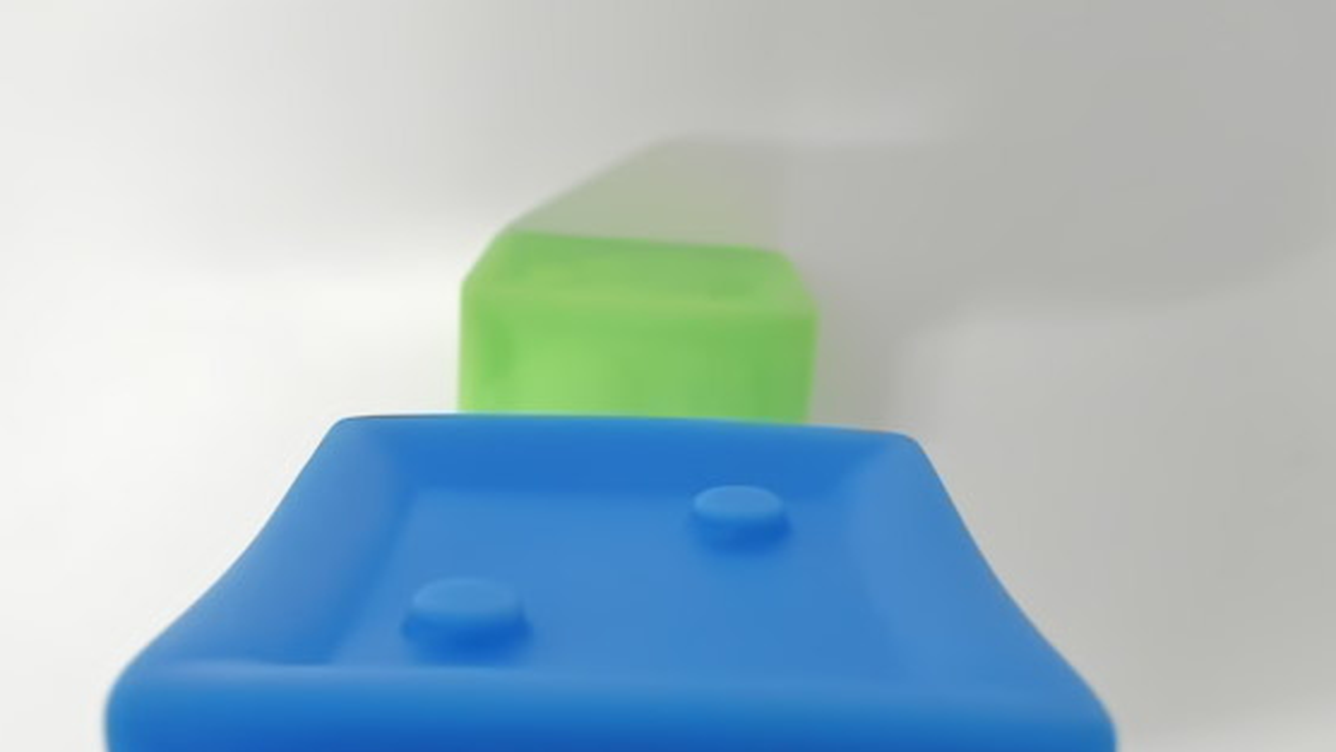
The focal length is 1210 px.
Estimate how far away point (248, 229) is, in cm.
22.6
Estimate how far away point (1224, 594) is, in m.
0.245
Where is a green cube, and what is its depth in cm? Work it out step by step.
Pixel: (575, 325)
Edges: (461, 320), (814, 333)
Size in pixels = √((814 - 461)² + (333 - 320)²) = 353 px
Real size ≈ 5.3 cm
Depth = focal length · real size / size in pixels = 1210 · 5.3 / 353 = 18.2 cm
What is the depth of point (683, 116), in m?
0.219
